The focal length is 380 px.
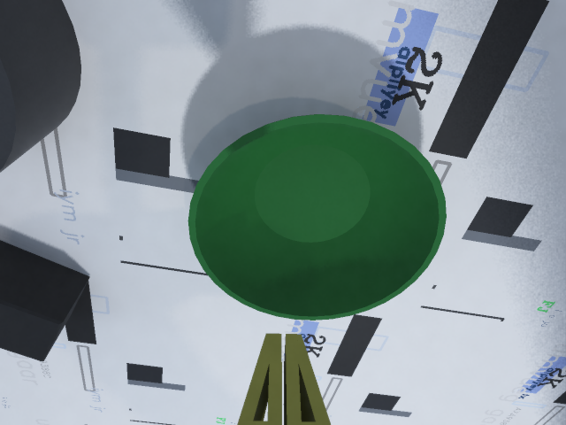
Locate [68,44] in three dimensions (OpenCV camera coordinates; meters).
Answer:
(-0.083, -0.065, 0.149)

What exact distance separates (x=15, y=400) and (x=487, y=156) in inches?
15.19

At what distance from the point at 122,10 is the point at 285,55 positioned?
2.57 inches

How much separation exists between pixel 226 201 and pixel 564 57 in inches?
6.11

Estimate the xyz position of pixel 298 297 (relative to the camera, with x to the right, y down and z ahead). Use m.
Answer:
(0.008, 0.045, 0.202)

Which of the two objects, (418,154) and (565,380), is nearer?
(418,154)

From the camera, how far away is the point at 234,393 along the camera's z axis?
303 millimetres

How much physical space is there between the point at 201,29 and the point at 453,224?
0.16 m

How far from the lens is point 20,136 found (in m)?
0.13

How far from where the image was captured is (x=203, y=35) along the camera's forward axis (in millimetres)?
154

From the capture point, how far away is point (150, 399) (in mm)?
310

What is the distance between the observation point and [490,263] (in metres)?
0.22

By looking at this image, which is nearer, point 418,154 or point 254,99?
point 418,154

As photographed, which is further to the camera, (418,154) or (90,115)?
(90,115)

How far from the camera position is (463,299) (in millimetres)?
240

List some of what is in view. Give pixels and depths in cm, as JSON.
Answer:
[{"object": "bowl", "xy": [317, 217], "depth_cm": 20.0}, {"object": "block", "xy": [34, 300], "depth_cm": 20.2}]

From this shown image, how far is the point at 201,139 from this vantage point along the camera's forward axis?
18.0 cm

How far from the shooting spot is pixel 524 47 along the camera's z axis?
15.5 centimetres
